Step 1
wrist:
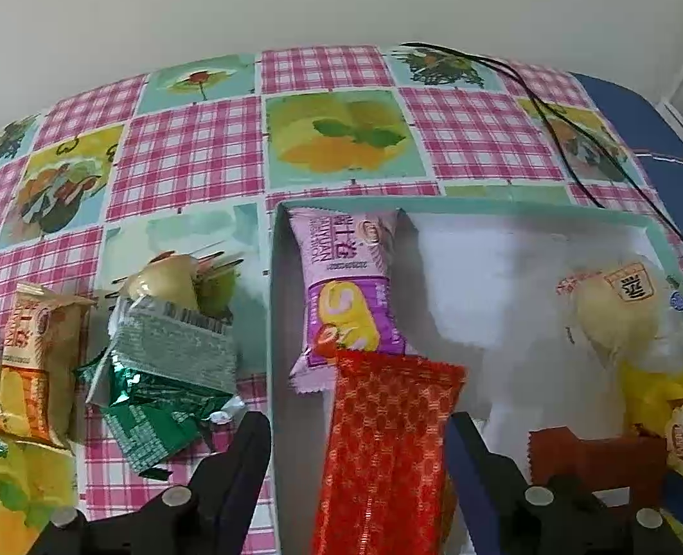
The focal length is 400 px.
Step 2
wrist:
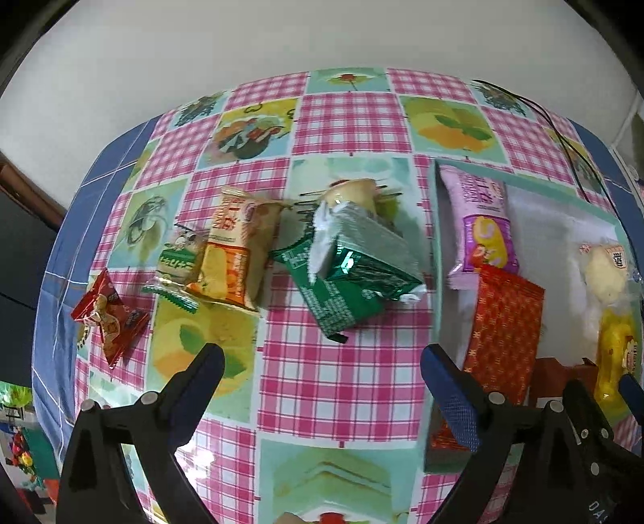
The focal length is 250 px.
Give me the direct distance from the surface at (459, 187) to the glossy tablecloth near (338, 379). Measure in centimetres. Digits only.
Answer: 16.3
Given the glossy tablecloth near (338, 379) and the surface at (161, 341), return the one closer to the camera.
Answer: glossy tablecloth near (338, 379)
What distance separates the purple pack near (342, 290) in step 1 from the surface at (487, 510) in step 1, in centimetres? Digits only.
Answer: 12.4
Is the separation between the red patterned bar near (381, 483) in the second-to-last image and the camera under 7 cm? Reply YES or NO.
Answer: NO
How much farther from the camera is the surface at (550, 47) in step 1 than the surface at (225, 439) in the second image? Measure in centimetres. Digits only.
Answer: 24.4
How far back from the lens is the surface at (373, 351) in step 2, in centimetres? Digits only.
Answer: 15.9
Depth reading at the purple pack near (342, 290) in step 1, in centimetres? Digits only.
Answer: 18.2
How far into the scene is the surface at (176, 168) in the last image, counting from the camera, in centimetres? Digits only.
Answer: 25.6
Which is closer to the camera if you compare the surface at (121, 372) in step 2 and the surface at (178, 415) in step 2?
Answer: surface at (178, 415) in step 2
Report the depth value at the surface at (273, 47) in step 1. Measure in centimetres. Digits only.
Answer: 36.3
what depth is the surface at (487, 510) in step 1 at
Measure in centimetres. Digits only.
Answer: 7.1
